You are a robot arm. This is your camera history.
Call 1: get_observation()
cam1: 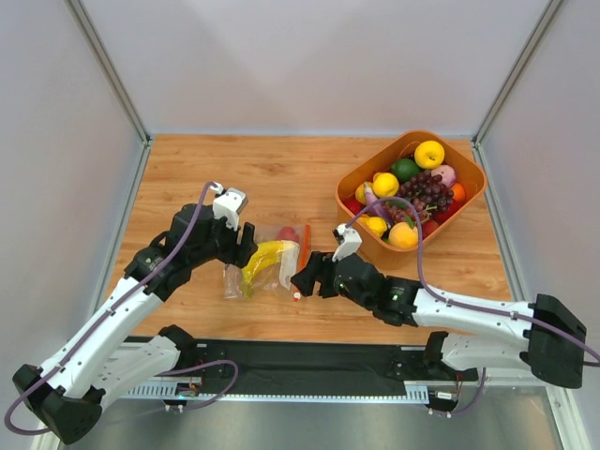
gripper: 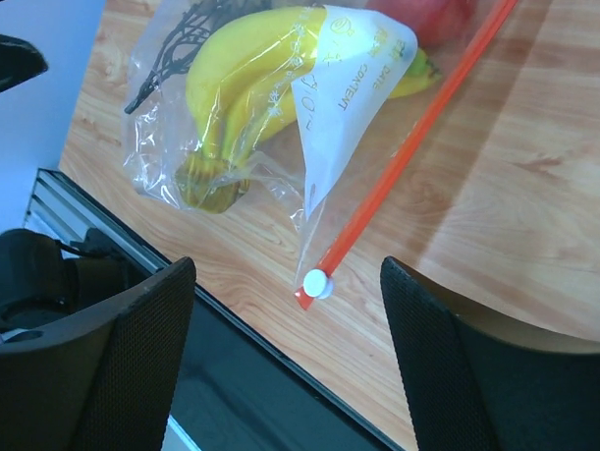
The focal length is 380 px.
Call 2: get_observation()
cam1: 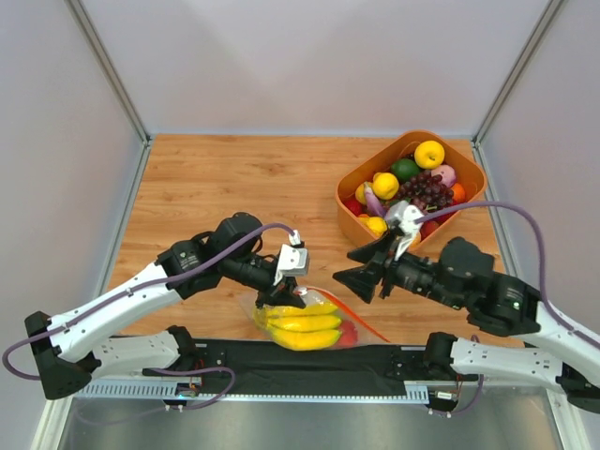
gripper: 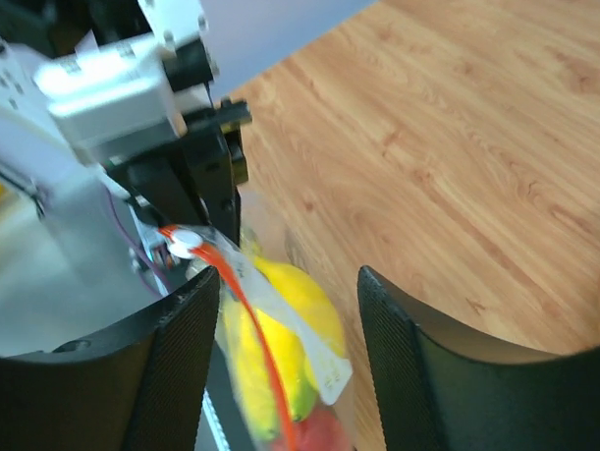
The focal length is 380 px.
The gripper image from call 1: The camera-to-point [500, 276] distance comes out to 23 cm.
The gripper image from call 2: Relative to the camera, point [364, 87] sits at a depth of 67 cm.
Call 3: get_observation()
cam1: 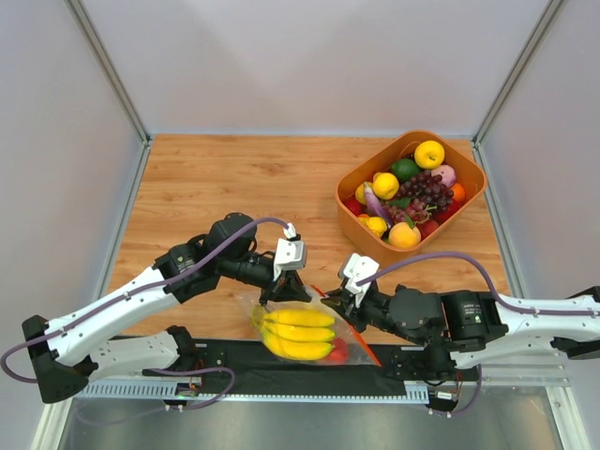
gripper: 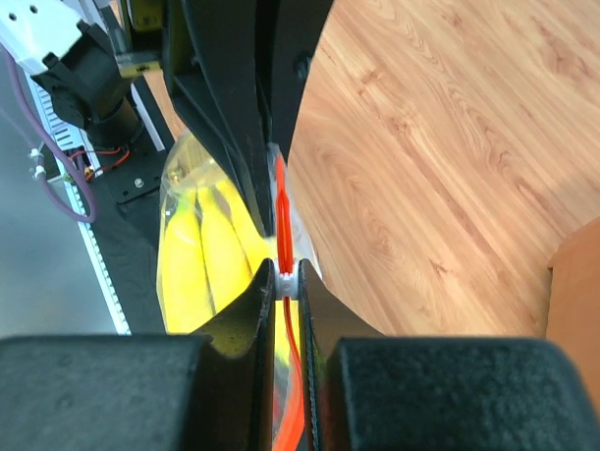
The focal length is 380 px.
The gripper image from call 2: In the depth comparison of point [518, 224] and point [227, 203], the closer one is point [227, 203].
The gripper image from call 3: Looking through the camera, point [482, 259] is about 44 cm away.
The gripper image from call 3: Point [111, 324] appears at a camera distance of 40 cm.
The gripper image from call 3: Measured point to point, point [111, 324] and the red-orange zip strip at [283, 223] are 34 cm apart.
